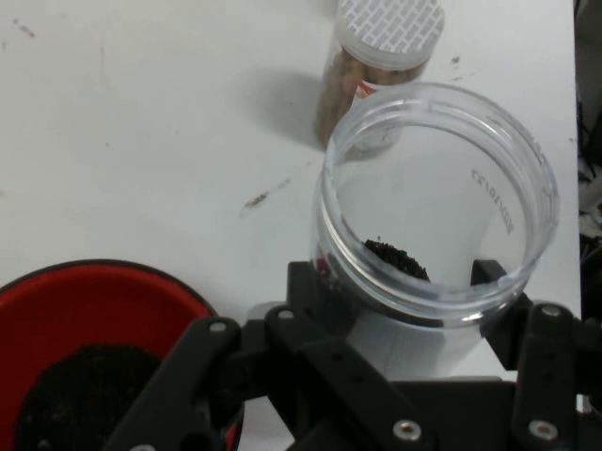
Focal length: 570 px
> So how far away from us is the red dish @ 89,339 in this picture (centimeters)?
The camera is 34.5 centimeters from the red dish @ 89,339.
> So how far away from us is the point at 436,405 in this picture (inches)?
The depth is 4.4 inches.
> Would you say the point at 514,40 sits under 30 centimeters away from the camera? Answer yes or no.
No.
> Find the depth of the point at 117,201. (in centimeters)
Roughly 39.9 centimeters from the viewpoint.
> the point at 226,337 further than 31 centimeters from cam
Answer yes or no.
No.
